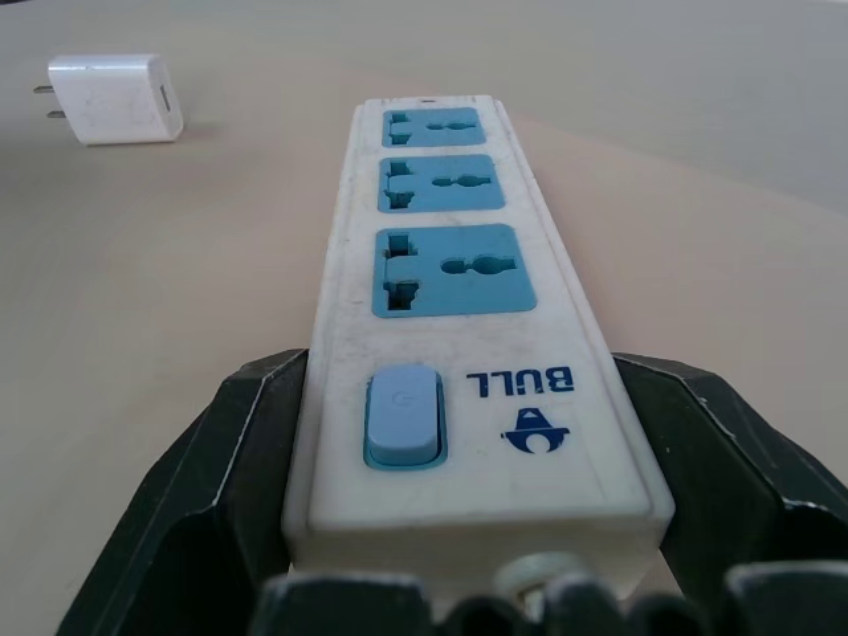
between the white charger and the switch, the smaller one irl is the switch.
Pushing the switch to the white charger moves it, in depth from the camera, farther
The side of the image the power strip must move toward to reach the white charger is the left.
If the white charger were picked up and set down at the switch, it would have traveled across the image to the right.
Sliding the white charger over to the power strip would move it in the image in this vertical direction: down.
the depth move for the white charger to reach the power strip, relative to the camera, is closer
